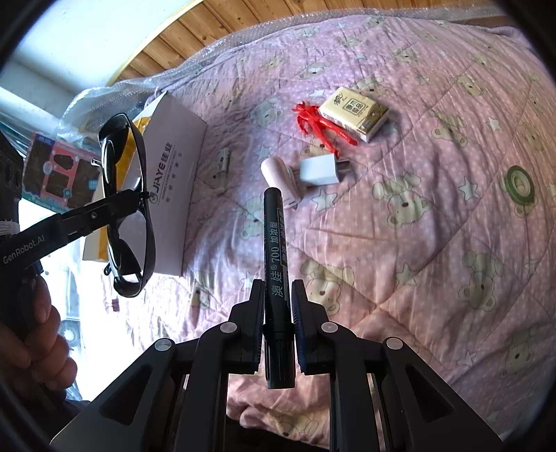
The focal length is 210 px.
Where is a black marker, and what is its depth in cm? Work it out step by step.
Location: (275, 250)
Edge pixels: (264, 288), (288, 287)
Apparent size = √((288 - 264)² + (288 - 287)²) = 24 px
Physical size ≈ 1.3 cm
Depth = focal length × physical size / apparent size = 210 × 1.3 / 24 = 11.4 cm
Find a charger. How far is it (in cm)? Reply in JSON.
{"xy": [321, 170], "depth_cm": 22.6}
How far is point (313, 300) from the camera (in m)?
0.21
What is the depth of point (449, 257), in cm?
15.7
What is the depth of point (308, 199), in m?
0.24
